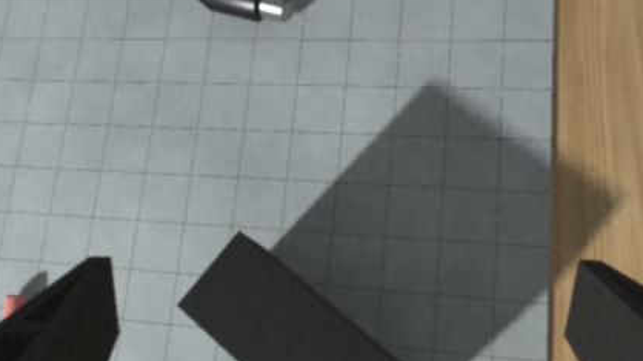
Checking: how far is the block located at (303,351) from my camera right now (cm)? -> About 21.4 centimetres
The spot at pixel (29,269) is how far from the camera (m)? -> About 0.288 metres
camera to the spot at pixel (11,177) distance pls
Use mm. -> About 301 millimetres
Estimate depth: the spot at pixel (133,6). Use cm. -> About 31.5 centimetres
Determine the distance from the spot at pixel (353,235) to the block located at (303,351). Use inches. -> About 2.6 inches
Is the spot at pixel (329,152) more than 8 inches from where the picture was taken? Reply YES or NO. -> YES
